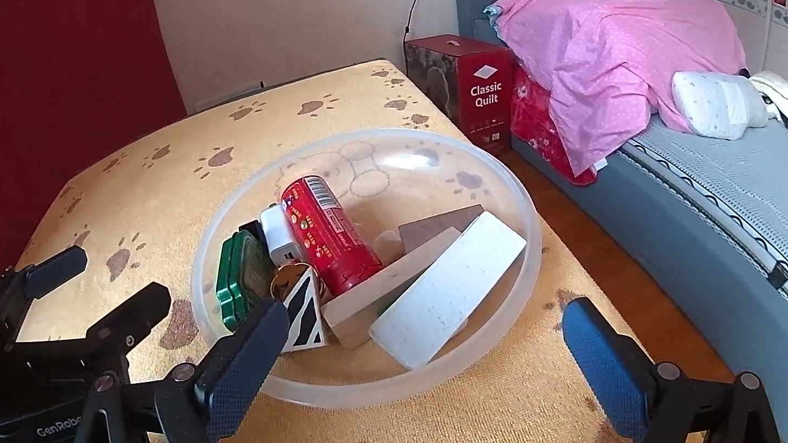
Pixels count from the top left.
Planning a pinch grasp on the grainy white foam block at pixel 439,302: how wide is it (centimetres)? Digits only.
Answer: 2.9
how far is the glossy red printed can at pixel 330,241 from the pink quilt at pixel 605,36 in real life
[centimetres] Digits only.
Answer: 108.2
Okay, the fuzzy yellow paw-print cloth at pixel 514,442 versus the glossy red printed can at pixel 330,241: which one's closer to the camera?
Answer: fuzzy yellow paw-print cloth
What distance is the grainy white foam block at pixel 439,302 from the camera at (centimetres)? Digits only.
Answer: 14.9
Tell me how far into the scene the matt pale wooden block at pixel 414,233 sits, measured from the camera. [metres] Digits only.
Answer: 0.214
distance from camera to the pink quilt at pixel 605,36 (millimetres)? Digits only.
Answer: 871
